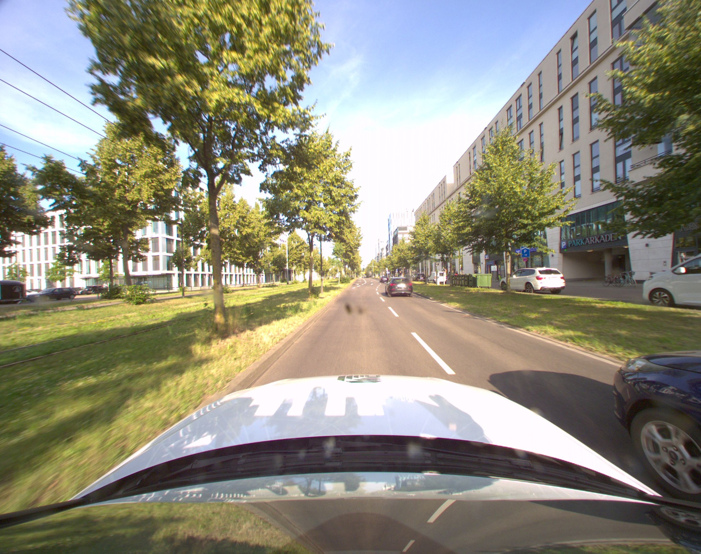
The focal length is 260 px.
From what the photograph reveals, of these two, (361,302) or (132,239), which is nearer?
(361,302)

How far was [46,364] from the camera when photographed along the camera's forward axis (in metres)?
4.62

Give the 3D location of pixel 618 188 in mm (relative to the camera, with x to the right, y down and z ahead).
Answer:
(7380, -2407, 7347)

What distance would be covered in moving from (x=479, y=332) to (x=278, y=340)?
514cm

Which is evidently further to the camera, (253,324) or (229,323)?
(253,324)

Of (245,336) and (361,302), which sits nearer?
(245,336)

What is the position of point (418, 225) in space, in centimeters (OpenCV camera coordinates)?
(853, -668, 3541)

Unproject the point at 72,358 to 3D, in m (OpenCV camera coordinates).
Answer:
(-5.44, 1.57, 5.04)

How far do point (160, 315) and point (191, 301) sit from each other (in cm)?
788

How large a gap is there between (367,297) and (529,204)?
10.8 metres

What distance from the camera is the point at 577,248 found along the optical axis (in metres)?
26.6

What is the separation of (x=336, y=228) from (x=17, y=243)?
23.7 metres

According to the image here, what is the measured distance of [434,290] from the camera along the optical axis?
844 inches

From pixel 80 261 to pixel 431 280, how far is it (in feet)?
130

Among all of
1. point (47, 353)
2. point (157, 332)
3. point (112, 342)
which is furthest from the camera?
point (157, 332)

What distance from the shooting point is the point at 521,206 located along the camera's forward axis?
13.4m

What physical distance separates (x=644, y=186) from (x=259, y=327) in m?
12.7

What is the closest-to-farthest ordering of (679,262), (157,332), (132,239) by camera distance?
(157,332)
(679,262)
(132,239)

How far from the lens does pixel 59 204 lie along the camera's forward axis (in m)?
13.6

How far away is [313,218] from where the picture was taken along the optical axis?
1513 cm

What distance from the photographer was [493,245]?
16.5m

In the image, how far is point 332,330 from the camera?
7441 mm

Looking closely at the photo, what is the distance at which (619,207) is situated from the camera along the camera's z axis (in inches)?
289
